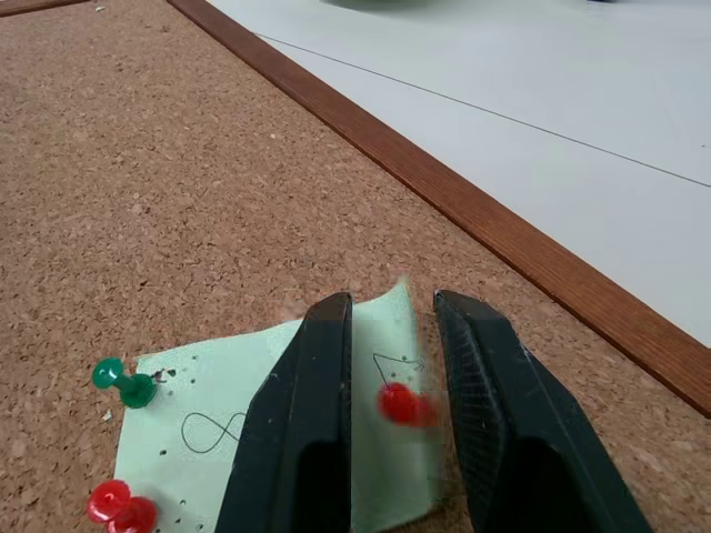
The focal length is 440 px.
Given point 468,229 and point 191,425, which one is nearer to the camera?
point 191,425

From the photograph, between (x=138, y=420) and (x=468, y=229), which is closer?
(x=138, y=420)

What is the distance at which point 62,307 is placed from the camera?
11.3 centimetres

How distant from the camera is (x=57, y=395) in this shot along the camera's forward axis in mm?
98

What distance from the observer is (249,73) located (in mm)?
199

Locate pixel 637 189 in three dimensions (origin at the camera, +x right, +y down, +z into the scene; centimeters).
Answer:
(11.4, -3.1, 17.2)

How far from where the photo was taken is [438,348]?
0.108 m

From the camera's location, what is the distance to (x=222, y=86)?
19.1 centimetres

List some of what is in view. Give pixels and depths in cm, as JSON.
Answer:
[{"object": "green pin", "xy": [122, 382], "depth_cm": 9.0}]

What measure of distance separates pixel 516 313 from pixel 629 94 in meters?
0.178

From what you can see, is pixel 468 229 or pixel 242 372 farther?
pixel 468 229

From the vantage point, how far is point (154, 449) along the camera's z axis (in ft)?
0.294

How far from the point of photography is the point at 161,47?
215 mm

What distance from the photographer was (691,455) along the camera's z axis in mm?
93

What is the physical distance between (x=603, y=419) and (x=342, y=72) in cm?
20.1

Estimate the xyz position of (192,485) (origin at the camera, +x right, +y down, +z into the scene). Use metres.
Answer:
(-0.031, 0.043, 0.086)

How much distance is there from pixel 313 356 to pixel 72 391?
6.4cm

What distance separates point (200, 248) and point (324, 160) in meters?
0.056
